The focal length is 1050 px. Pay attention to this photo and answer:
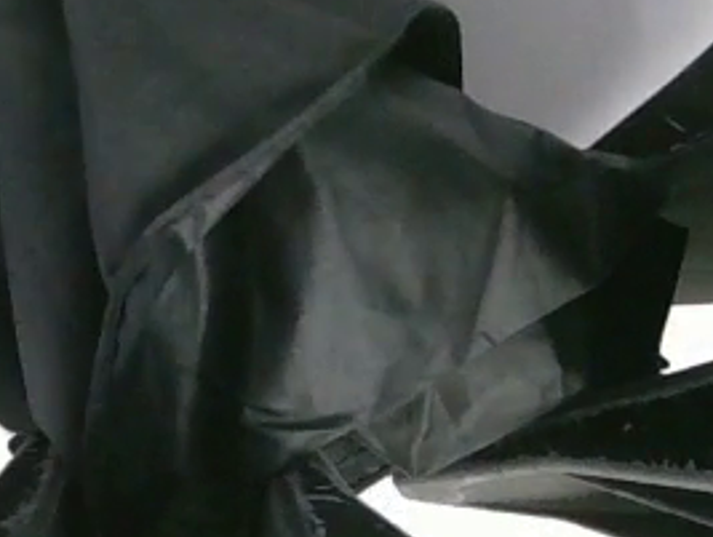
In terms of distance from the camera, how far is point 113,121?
4.82 inches

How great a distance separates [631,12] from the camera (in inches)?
8.22

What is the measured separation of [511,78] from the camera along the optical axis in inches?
8.05

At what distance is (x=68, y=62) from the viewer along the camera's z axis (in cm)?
12.9

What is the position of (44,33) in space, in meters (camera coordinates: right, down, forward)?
(-0.041, -0.031, 0.131)

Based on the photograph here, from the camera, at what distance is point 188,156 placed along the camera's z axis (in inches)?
4.81

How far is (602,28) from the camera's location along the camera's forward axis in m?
0.21

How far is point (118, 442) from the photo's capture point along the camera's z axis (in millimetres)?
120

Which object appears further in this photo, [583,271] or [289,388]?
[583,271]

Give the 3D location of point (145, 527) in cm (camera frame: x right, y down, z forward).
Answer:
(-2.6, 3.1, 12.3)

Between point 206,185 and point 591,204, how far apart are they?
2.39 inches

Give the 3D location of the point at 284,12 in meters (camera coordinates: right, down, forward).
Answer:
(-0.010, -0.033, 0.135)

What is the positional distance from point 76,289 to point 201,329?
0.02 metres

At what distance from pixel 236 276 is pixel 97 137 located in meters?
0.02

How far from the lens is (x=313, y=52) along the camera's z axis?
0.13 m

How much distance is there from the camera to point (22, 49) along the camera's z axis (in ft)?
0.43

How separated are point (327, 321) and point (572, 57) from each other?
102mm

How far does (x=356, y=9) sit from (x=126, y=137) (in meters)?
0.04
